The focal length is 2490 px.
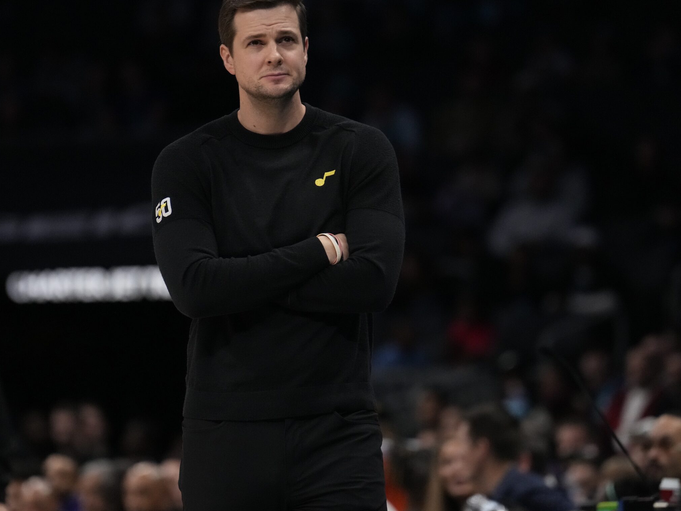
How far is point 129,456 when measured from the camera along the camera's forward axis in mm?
26065

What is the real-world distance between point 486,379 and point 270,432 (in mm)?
15031

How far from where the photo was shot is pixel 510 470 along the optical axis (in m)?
13.0

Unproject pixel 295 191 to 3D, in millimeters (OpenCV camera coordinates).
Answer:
(-115, -163, 6354)

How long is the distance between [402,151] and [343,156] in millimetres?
19689

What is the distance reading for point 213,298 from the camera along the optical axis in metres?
6.06

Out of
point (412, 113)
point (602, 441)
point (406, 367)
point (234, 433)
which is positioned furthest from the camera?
point (412, 113)

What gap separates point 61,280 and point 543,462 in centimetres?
992

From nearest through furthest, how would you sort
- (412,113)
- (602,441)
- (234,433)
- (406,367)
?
(234,433) → (602,441) → (406,367) → (412,113)

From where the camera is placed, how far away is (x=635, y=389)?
18.9 m

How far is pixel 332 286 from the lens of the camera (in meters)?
6.10

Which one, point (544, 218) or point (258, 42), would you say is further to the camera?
point (544, 218)

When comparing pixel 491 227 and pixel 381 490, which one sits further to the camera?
pixel 491 227

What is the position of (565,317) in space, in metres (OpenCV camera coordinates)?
(1.99, 0.55, 22.01)

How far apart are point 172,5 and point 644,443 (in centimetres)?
2016

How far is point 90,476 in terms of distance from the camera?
1863cm

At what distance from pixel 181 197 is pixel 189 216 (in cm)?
7

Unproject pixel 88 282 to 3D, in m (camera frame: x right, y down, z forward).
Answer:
(-2.45, 0.26, 24.12)

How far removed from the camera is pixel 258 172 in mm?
6399

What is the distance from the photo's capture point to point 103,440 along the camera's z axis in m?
26.1

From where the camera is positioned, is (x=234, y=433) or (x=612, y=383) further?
(x=612, y=383)

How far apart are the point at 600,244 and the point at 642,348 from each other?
388 centimetres

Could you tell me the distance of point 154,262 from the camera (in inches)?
912
